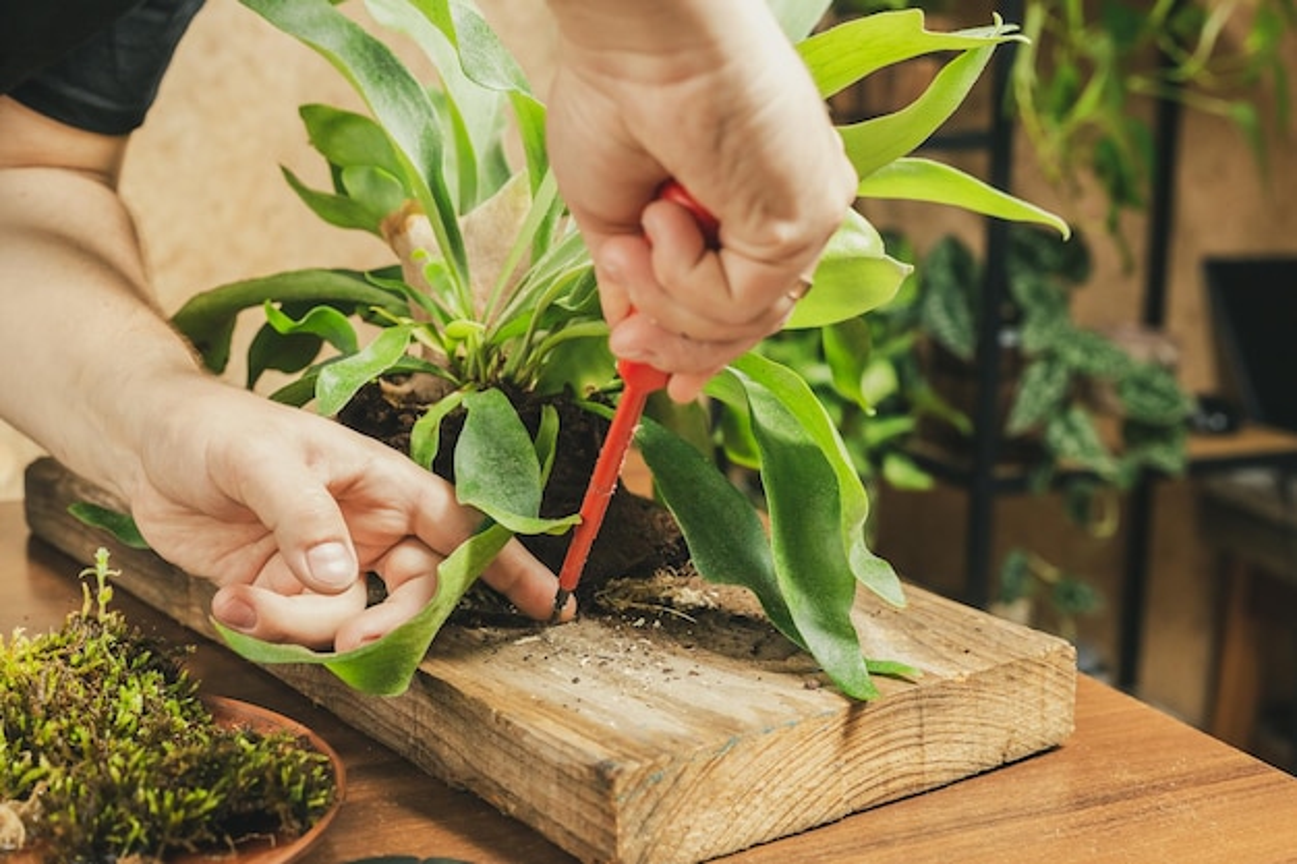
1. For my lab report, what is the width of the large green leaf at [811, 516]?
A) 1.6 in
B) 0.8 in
A
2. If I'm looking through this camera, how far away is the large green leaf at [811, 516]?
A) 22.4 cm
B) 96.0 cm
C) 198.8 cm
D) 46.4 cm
B
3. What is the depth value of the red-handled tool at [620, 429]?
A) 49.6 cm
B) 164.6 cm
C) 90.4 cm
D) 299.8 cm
C
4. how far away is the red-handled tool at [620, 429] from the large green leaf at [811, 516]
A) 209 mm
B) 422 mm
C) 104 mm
C
